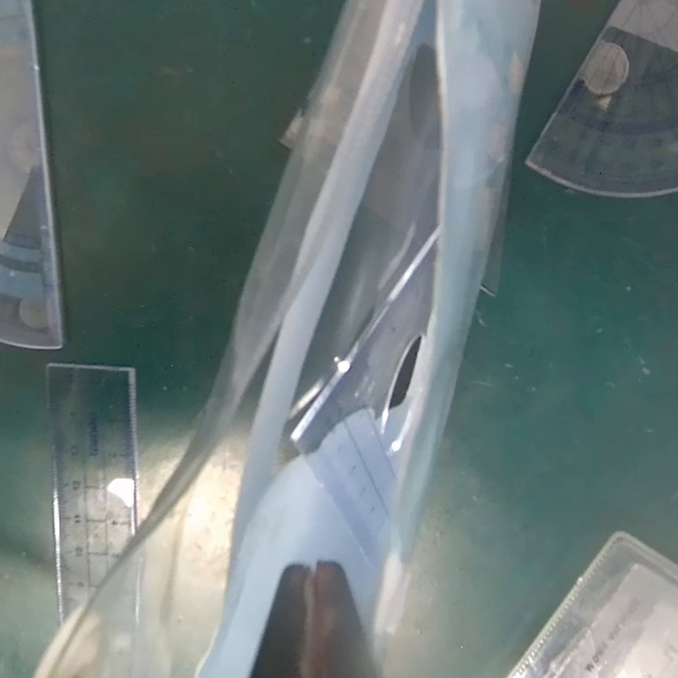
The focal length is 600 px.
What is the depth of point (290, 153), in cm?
16.0
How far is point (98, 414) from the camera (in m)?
0.18
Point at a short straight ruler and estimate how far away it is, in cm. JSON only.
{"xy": [90, 469], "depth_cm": 17.8}
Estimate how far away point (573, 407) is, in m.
0.16
